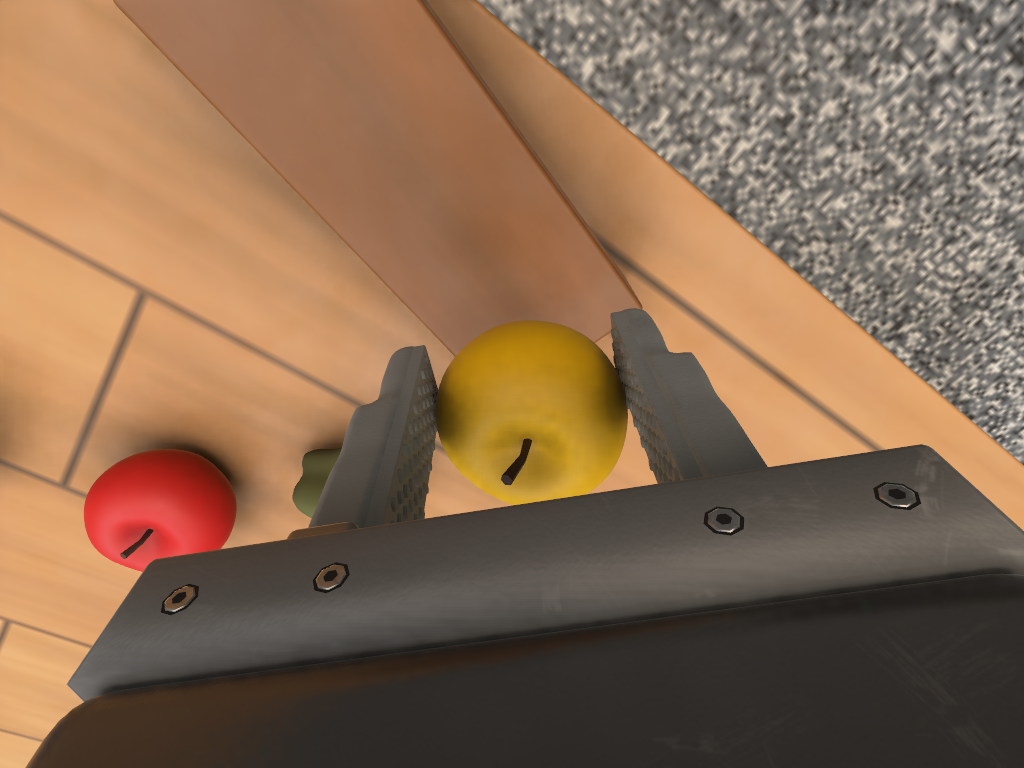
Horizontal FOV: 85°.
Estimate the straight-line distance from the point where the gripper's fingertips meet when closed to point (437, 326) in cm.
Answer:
6.1

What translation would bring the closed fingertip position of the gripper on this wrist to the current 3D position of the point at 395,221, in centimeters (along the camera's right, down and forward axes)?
(-4.3, -4.9, 2.9)

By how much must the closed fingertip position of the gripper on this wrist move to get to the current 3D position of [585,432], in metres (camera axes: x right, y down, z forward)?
(0.015, 0.019, -0.027)

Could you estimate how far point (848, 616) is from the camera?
55 mm

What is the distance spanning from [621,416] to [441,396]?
0.047 metres

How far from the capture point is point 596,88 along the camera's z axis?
3.211 ft

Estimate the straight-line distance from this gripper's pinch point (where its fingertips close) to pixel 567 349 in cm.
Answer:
2.7

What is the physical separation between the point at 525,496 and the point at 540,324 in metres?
0.047

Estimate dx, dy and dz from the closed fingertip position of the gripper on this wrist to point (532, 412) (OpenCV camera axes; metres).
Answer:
(0.002, 0.014, -0.029)

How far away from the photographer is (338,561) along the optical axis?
75 millimetres

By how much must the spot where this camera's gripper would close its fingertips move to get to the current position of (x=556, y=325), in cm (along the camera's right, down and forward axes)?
(0.9, -0.8, -1.6)

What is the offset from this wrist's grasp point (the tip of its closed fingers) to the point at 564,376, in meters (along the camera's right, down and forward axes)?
(0.010, 0.006, -0.029)

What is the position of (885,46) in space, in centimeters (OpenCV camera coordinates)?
(64.2, -58.1, 96.0)

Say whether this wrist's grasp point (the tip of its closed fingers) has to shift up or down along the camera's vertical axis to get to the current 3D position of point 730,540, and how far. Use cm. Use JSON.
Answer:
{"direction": "down", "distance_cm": 2.6}

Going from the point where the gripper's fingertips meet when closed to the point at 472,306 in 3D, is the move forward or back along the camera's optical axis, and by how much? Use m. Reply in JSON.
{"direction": "forward", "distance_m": 0.046}

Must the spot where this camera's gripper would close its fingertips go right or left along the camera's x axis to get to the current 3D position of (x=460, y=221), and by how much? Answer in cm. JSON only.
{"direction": "left", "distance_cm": 2.1}

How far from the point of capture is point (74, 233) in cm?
22.6

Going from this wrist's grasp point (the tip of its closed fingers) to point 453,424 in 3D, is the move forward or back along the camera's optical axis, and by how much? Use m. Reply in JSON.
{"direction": "back", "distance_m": 0.019}

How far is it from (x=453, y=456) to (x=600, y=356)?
0.048 metres

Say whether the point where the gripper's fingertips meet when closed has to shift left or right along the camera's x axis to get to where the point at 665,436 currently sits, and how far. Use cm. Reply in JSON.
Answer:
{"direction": "right", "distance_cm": 2.6}
